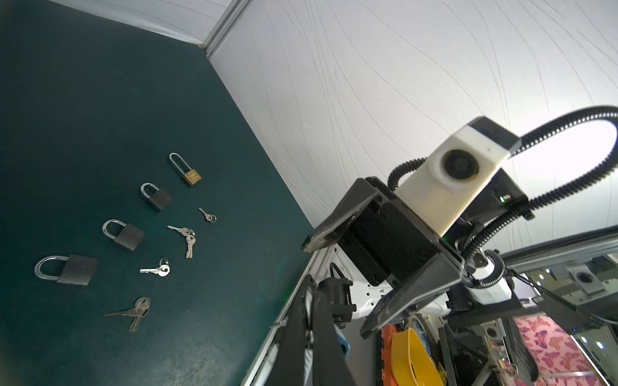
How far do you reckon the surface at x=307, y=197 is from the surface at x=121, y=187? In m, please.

0.532 meters.

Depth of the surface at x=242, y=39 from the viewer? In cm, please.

70.3 centimeters.

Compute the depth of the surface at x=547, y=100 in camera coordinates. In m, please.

0.490 meters.

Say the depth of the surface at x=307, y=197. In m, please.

0.784 meters.

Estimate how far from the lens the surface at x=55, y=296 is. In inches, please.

10.0 inches.

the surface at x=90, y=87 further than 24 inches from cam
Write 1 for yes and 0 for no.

0

